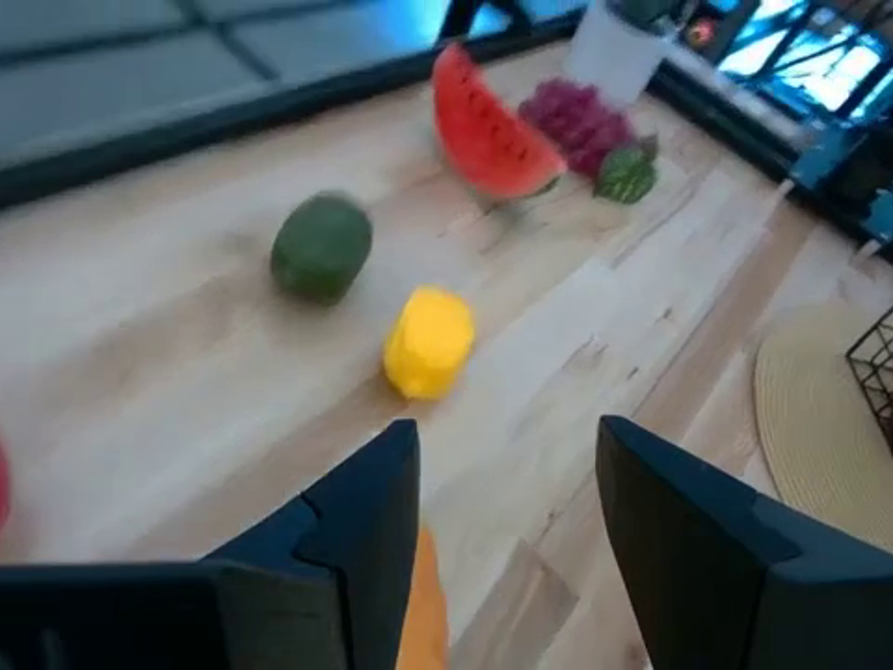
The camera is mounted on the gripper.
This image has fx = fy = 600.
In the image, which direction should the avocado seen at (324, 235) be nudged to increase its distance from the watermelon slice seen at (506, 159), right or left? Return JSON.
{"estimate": "left"}

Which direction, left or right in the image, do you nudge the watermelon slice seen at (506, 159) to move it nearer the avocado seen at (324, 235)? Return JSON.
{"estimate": "left"}

